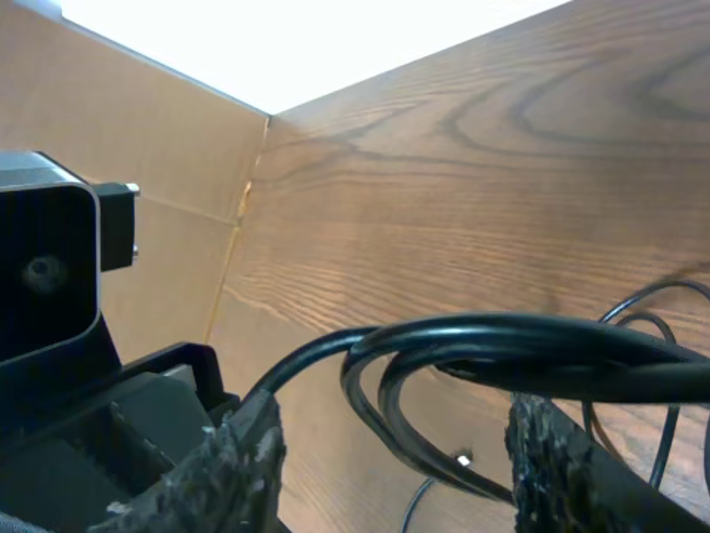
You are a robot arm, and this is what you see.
Point (392, 268) appears at a camera distance of 51.3 cm.
The nearer to the camera, of point (166, 396) and point (695, 440), is point (166, 396).
The estimated depth of point (289, 216) from the camera is 75.4 cm.
From the lens, point (426, 277) is about 46.8 cm away.
